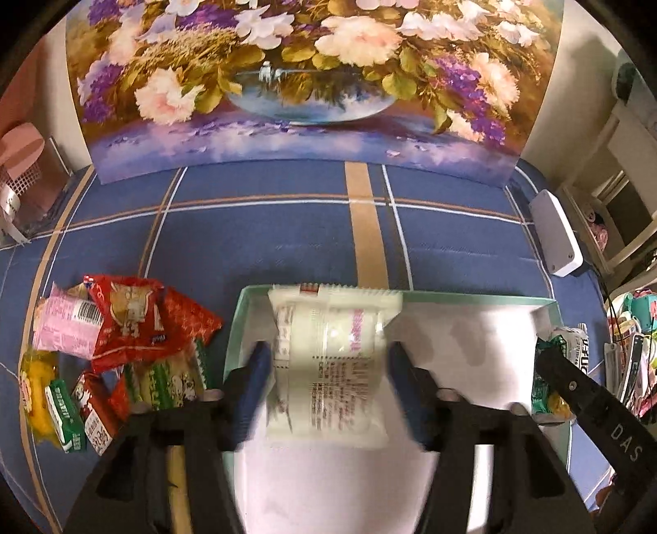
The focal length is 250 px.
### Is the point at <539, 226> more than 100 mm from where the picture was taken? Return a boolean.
true

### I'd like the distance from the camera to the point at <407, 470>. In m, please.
0.127 m

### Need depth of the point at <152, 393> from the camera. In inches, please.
4.6 in

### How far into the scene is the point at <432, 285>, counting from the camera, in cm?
19.9 cm

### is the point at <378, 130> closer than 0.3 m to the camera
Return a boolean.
true

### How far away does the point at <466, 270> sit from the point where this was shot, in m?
0.212 m

